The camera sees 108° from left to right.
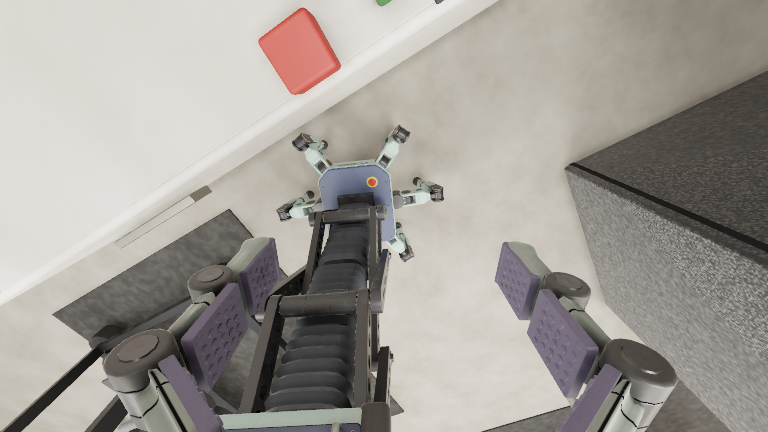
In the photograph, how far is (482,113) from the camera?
136.5 centimetres

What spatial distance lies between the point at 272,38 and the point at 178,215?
62.24 inches

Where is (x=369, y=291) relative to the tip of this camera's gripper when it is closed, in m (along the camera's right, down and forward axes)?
(-0.032, 0.137, 0.455)

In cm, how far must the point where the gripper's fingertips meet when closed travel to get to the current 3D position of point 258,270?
5.8

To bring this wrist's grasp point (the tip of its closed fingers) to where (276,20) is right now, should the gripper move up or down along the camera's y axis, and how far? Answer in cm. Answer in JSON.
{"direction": "up", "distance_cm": 33.5}

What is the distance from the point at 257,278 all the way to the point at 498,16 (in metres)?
1.489

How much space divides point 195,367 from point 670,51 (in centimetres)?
191.7

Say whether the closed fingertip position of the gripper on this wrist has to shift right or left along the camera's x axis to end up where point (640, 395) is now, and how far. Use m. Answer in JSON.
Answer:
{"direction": "right", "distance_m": 0.062}

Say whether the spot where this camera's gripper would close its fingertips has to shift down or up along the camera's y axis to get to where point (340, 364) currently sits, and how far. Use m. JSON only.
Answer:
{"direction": "down", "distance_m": 0.242}

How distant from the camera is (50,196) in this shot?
59.1cm

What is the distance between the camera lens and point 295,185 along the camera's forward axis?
1.530m

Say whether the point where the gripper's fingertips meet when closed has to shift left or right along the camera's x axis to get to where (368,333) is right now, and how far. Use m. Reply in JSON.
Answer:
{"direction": "left", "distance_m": 0.031}

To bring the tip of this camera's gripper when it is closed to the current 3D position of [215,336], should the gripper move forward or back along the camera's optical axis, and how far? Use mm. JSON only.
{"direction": "back", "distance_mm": 49}

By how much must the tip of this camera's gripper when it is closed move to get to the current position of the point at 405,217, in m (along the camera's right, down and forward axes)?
(0.120, -0.012, 1.465)

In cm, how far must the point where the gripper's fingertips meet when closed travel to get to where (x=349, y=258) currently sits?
68.8

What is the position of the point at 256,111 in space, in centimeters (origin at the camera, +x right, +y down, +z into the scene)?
(-23.2, -19.0, 51.6)

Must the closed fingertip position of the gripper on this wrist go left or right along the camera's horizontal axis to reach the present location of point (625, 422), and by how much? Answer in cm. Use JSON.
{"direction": "right", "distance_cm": 5.5}

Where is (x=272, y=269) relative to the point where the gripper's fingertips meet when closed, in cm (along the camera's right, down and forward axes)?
(-5.3, 0.4, -0.8)

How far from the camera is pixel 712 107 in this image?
1.251 metres

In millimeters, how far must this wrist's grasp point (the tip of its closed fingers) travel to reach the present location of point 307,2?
486
